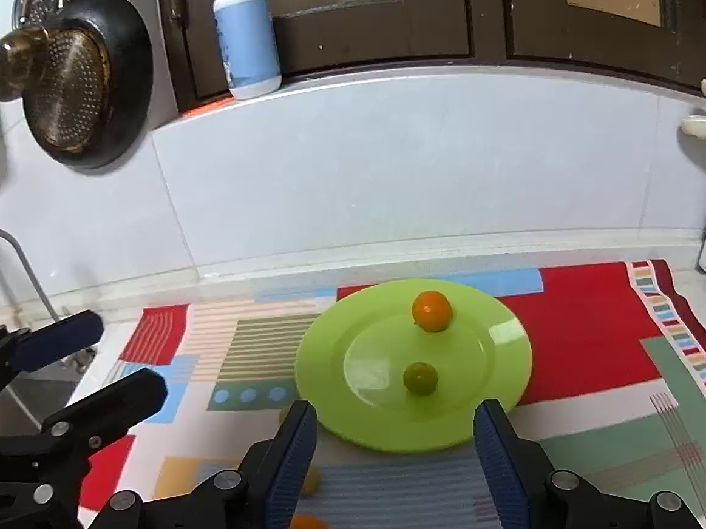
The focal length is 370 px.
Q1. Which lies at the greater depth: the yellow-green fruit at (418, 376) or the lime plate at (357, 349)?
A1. The lime plate is farther.

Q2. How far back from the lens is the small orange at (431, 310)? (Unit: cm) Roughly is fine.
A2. I'd say 36cm.

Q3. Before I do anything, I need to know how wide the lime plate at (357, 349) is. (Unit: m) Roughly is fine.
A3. My estimate is 0.22m.

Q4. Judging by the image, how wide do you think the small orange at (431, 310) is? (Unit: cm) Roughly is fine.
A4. Around 4cm, I'd say.

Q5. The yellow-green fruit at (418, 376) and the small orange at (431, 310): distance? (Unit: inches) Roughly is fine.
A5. approx 3in

